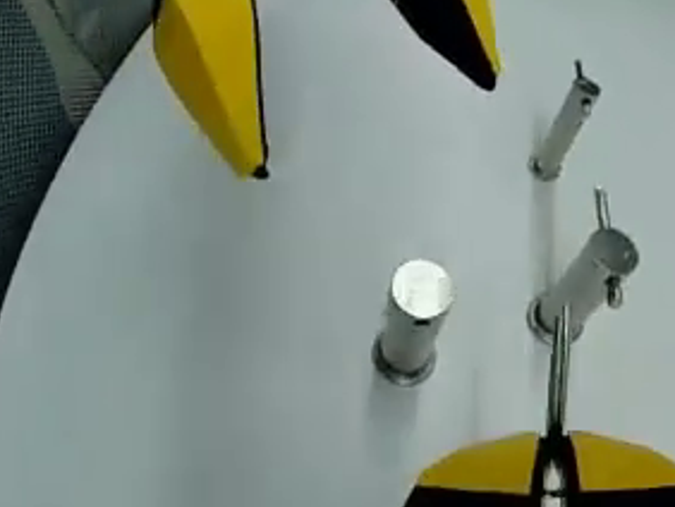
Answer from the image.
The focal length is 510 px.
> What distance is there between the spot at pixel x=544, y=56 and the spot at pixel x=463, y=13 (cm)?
Approximately 19.4 centimetres.
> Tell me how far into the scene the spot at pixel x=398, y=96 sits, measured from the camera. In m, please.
Roughly 0.278 metres from the viewpoint.
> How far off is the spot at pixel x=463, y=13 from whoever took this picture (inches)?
Roughly 5.8 inches from the viewpoint.
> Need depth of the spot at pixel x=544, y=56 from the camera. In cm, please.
Estimated at 30.4 centimetres.
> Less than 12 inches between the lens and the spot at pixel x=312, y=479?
yes
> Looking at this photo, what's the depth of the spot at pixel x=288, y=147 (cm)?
Close to 25.8 centimetres.
